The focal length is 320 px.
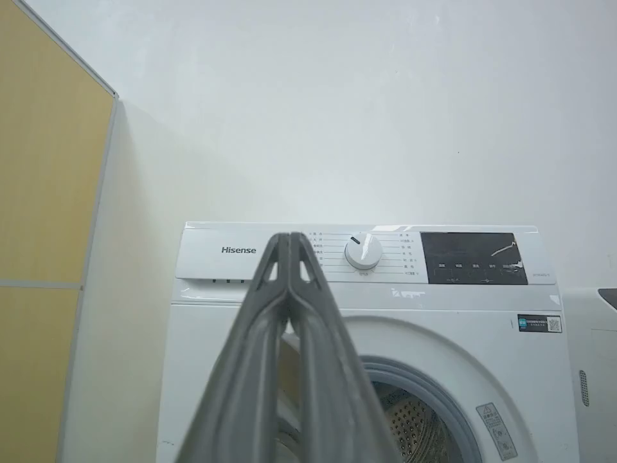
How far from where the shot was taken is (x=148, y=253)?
3.286 feet

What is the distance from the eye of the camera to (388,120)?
3.421ft

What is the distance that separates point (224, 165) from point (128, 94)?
0.482m

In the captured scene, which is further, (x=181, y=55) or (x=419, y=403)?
(x=181, y=55)

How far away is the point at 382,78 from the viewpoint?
107.1cm

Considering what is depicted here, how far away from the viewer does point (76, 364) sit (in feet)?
3.097

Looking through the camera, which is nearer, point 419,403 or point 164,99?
point 419,403

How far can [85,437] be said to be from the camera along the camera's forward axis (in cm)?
91.0

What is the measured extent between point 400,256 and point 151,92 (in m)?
1.087

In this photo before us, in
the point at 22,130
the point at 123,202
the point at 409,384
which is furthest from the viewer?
the point at 123,202

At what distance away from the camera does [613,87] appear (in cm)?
101.6

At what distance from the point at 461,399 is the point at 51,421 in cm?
110.2

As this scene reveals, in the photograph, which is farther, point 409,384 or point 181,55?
point 181,55

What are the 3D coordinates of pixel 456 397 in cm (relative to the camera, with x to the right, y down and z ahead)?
(21.6, 24.3, 46.9)

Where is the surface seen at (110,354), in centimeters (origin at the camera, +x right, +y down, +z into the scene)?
(-62.0, 38.5, 95.1)

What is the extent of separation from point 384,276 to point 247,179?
2.196 feet

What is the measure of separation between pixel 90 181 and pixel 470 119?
4.161 feet

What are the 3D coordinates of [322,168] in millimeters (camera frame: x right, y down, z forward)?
(44, -206, 1023)

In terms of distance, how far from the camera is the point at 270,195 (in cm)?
101.6

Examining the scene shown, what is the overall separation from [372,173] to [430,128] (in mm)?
248

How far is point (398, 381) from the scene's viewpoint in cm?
46.7

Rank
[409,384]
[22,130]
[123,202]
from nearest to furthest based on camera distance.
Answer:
[409,384] → [22,130] → [123,202]

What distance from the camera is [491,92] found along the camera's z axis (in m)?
1.048
